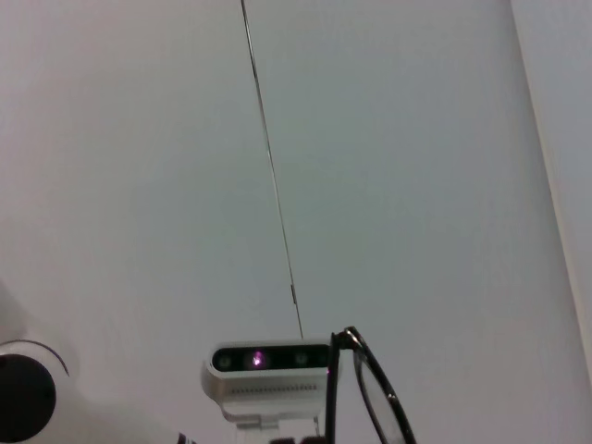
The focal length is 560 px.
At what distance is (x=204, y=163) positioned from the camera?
716 millimetres

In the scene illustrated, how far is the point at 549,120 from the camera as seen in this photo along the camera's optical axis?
71.0cm

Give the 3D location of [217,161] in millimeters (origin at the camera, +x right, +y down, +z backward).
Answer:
(-108, -79, -716)

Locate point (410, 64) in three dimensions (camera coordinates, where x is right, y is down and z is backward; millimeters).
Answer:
(141, -207, -734)

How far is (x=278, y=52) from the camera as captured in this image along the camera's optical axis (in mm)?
728

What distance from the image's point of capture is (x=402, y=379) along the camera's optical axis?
707mm

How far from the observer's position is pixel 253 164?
71.7 centimetres

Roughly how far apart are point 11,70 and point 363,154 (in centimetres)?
45.9

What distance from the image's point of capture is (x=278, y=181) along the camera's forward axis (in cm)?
71.7

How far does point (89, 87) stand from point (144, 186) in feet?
0.474

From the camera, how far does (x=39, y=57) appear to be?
0.717 m

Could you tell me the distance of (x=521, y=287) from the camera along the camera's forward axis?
72.0 cm

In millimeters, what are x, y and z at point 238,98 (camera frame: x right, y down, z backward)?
(-83, -161, -722)

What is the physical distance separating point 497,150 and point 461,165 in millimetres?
51

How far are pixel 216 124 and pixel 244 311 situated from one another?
0.790 ft

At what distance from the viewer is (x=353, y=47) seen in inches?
28.84

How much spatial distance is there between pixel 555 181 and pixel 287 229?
0.345 metres

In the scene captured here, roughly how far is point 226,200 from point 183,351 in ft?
0.640
